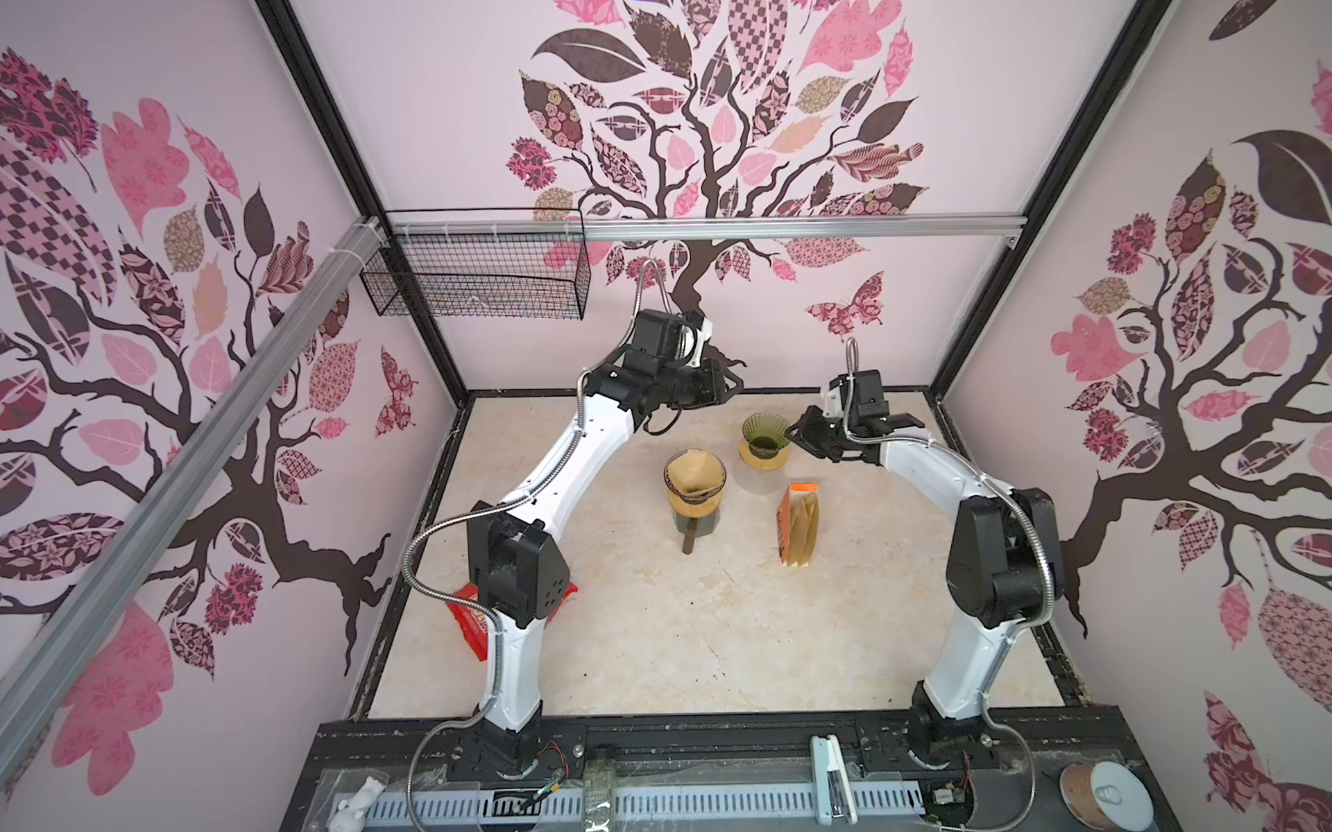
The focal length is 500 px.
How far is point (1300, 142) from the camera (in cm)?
54.9
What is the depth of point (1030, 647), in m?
0.86
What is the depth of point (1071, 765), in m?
0.74
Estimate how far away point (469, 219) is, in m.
0.93
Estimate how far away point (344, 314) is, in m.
0.84
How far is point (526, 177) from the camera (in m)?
0.88
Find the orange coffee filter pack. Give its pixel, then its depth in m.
(799, 514), 0.917 m
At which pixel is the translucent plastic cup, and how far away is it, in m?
(752, 481), 1.036 m
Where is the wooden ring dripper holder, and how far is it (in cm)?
(695, 511), 90.4 cm
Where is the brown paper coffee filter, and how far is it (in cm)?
(693, 469), 90.5 cm
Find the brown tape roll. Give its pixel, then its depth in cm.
(1108, 795), 66.7 cm
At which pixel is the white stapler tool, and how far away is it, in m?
(834, 793), 0.705 m
